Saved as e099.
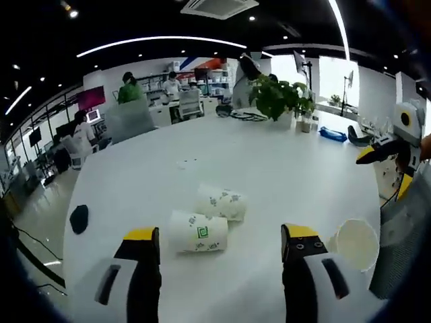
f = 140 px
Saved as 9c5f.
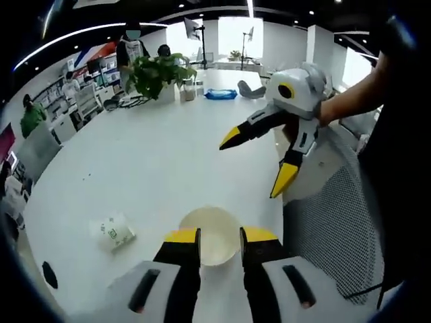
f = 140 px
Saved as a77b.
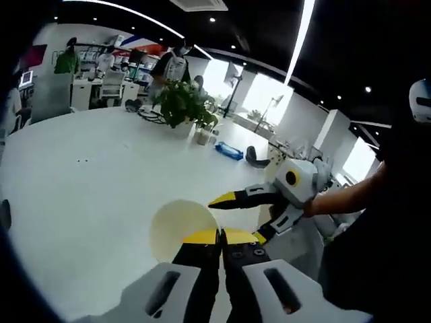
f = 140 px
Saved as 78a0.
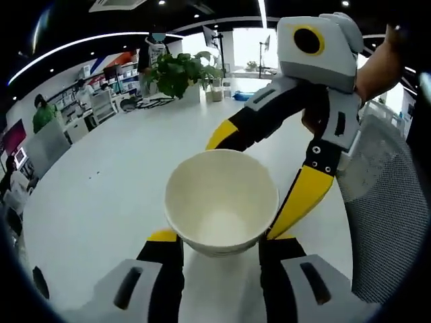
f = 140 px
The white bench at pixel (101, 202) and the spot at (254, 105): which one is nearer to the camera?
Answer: The spot at (254, 105).
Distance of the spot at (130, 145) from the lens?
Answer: 40.3 cm.
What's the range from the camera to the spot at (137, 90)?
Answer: 436.7 cm.
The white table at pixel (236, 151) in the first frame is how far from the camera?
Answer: 52.0 cm.
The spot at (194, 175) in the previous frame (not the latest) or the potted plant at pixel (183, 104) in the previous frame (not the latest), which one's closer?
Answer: The spot at (194, 175) in the previous frame (not the latest).
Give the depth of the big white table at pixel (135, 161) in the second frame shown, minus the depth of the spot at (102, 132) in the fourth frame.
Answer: -16.9 cm.
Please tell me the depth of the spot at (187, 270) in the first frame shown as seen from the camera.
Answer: 17.0 cm.
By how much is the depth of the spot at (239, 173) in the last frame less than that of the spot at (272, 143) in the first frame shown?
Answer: 47.2 cm.
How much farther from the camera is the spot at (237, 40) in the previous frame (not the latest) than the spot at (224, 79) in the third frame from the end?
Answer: 213.3 cm.
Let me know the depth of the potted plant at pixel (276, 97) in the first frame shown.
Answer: 61.6 cm.
